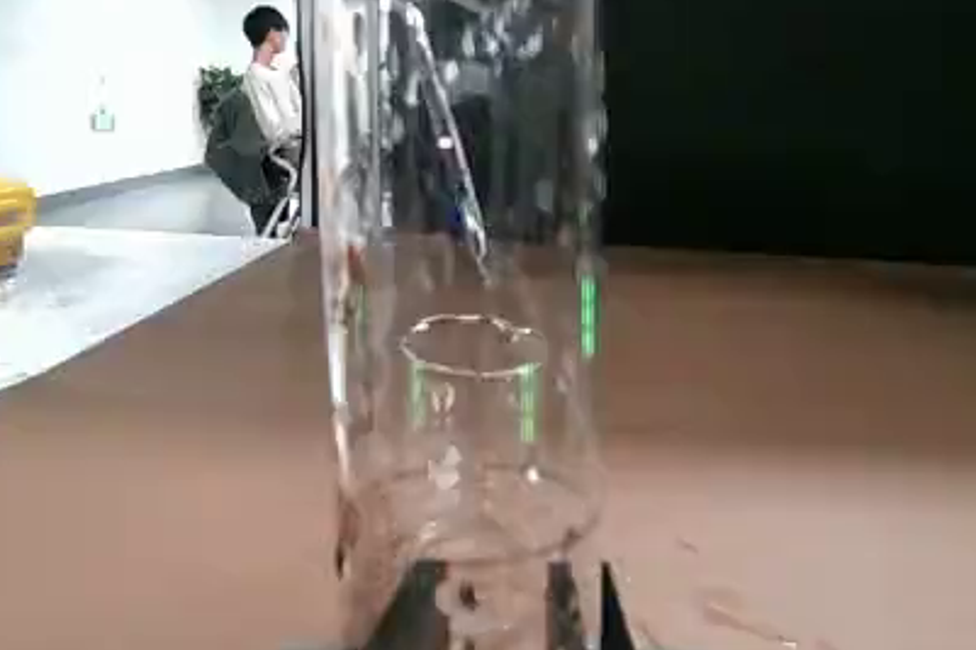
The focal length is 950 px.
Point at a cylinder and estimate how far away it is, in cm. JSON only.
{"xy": [458, 59], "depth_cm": 10.6}
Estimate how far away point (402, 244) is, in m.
0.111
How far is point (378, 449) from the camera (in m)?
0.114
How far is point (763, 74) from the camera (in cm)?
132.6
